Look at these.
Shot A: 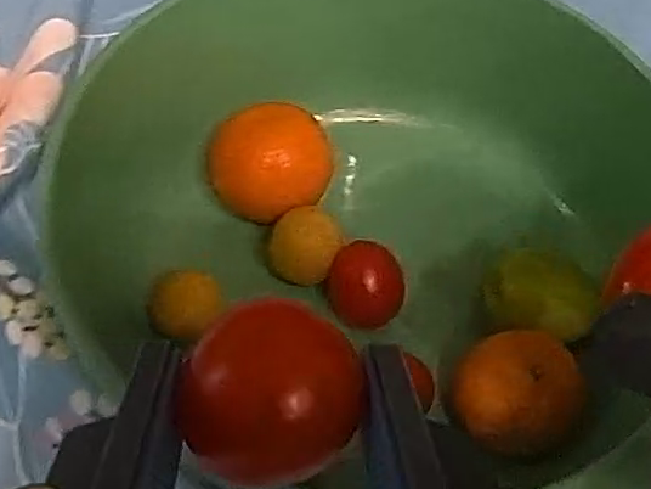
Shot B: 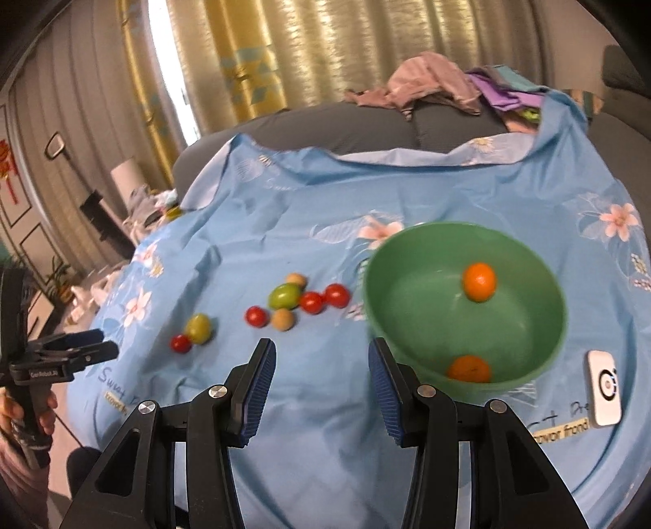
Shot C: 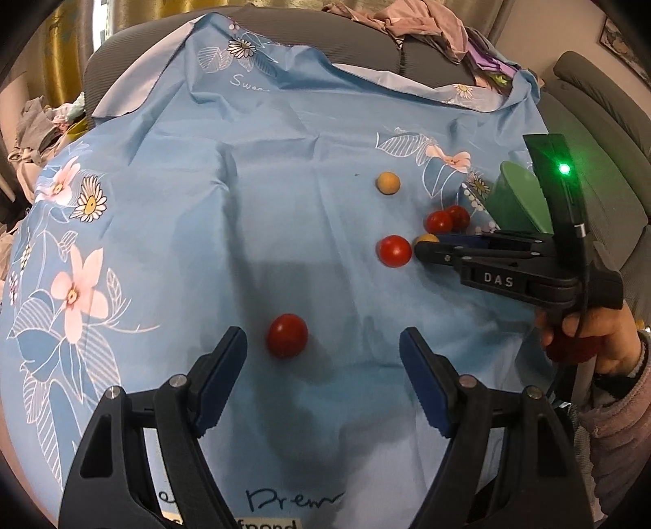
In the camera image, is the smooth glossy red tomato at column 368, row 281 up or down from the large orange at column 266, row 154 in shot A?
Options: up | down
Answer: down
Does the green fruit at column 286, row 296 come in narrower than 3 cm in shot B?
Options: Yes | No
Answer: No
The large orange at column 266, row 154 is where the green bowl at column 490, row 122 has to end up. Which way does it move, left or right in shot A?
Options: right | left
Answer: left
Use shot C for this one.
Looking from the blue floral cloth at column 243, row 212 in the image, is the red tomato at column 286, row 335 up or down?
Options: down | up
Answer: down
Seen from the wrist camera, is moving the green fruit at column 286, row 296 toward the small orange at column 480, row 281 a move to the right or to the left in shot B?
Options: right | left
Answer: right
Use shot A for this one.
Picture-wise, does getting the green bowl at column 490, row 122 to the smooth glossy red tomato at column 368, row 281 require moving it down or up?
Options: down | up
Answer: down
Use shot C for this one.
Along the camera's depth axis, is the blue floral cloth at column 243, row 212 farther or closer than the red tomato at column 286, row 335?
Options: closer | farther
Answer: farther
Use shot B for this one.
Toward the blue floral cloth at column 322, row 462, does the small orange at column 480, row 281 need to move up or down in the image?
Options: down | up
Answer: down
